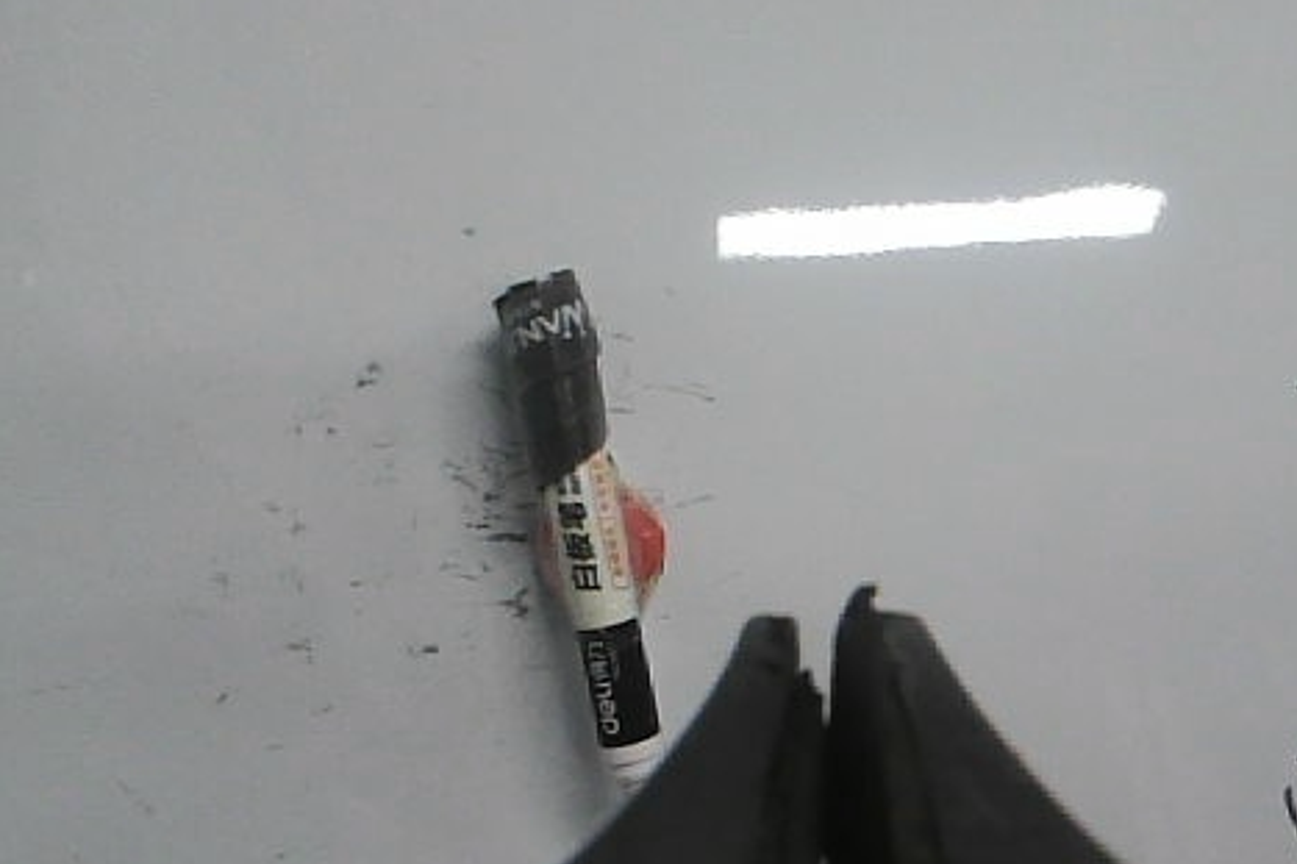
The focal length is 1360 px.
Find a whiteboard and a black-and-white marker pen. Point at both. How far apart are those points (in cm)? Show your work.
Whiteboard: pixel (318, 73), depth ≈ 31.8 cm
Black-and-white marker pen: pixel (545, 323), depth ≈ 30.3 cm
Offset across the image ≈ 8.1 cm
Depth offset = 31.8 - 30.3 = 1.5 cm
Straight-line distance = √(offset across the image² + depth offset²) = √(8.1² + 1.5²) = 8.2 cm
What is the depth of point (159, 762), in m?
0.33
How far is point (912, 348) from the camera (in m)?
0.34
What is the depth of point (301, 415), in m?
0.32
